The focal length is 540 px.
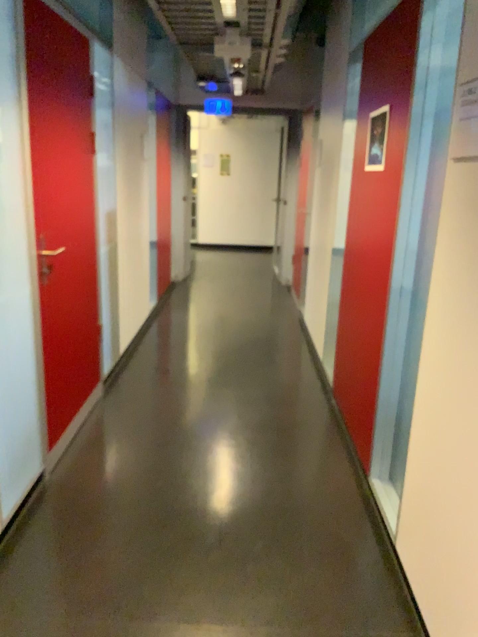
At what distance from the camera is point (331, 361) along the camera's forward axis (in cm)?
391

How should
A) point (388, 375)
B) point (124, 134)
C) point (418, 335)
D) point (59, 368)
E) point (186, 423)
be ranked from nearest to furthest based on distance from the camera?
point (418, 335) → point (388, 375) → point (59, 368) → point (186, 423) → point (124, 134)

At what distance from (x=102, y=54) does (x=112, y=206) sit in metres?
0.89

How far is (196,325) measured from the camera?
4.96 m

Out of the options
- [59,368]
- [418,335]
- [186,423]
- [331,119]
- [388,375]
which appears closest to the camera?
[418,335]

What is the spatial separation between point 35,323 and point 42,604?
1.03 metres

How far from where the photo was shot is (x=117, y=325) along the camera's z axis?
153 inches

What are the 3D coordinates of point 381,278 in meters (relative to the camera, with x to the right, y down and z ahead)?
(0.69, -0.16, 2.59)

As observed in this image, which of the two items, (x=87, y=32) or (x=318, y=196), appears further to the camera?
(x=318, y=196)

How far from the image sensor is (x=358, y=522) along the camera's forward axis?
229cm

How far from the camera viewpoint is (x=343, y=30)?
4055mm

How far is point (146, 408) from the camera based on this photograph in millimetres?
3309

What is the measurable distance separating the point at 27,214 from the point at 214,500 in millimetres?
1440

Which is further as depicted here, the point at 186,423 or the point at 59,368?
the point at 186,423

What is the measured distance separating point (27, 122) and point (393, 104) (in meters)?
1.52

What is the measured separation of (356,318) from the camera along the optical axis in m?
2.97

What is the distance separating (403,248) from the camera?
221 cm

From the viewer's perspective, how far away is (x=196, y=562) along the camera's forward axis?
2.02 metres

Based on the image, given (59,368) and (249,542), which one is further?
(59,368)

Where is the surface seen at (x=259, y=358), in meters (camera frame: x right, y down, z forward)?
(0.17, 0.37, 4.25)

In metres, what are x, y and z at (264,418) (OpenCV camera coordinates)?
(0.16, 0.64, 3.22)

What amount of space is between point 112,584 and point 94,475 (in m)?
0.72

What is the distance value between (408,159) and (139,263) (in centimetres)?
276
